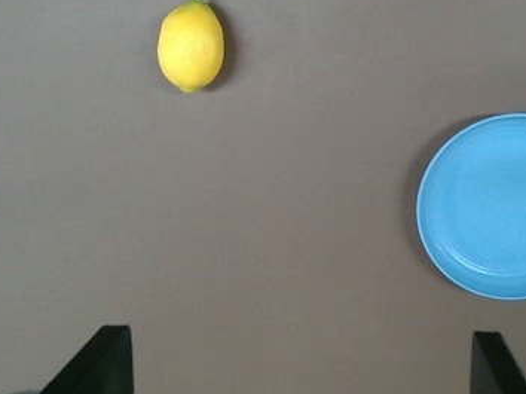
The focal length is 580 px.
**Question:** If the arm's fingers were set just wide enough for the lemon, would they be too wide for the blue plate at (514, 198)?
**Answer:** no

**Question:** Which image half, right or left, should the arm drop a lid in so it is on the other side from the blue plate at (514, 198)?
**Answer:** left

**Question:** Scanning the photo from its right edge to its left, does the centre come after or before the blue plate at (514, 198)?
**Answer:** after

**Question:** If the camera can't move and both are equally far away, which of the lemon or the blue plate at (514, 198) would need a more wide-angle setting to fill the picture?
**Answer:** the blue plate

